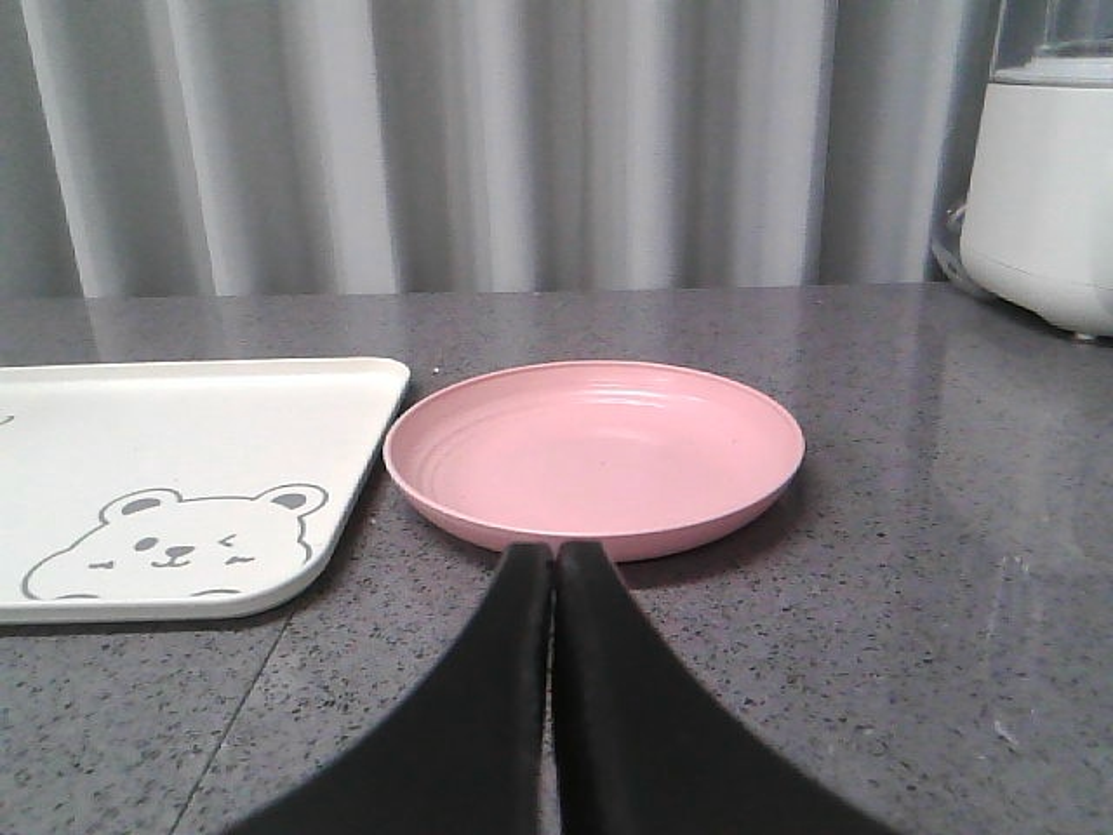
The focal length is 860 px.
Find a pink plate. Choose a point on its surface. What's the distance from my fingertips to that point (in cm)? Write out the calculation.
Where the fingertips would meet: at (558, 606), depth ≈ 12.0 cm
Pink plate: at (651, 460), depth ≈ 42.4 cm
Ahead = object depth − fingertip depth = 42.4 − 12.0 = 30.4 cm
Right of the fingertips ≈ 4.6 cm
Down from the fingertips ≈ 0.4 cm
Straight-line distance = √(ahead² + right² + down²) = √(30.4² + 4.6² + 0.4²) = 30.7 cm
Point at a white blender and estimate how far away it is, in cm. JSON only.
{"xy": [1037, 225], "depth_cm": 57.9}
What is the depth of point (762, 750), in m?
0.071
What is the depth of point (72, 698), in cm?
28.8
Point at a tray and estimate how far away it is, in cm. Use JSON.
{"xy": [176, 491], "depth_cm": 41.3}
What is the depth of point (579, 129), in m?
0.744
